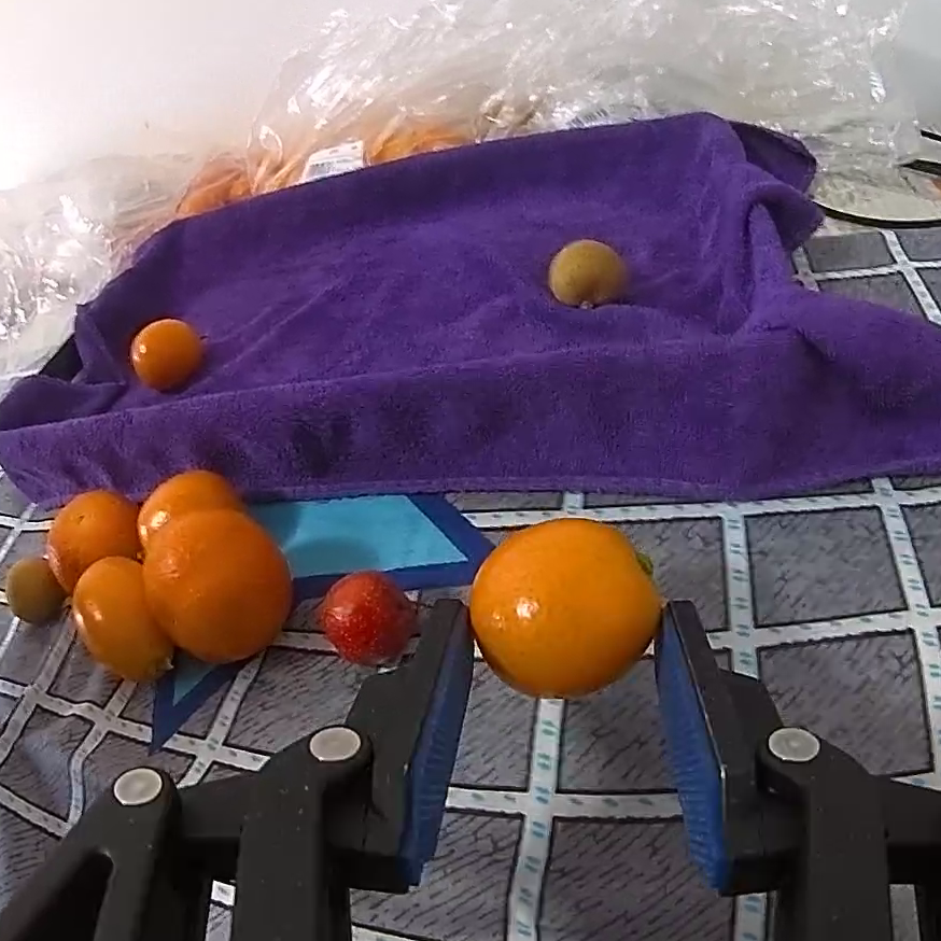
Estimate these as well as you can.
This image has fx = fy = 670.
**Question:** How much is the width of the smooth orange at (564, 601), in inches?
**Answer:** It measures about 1.2 in.

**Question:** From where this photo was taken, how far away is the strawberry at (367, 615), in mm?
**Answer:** About 147 mm from the camera.

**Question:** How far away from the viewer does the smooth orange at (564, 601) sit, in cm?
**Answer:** Roughly 10.5 cm from the viewpoint.

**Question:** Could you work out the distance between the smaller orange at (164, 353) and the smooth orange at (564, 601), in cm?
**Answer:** ~23.4 cm

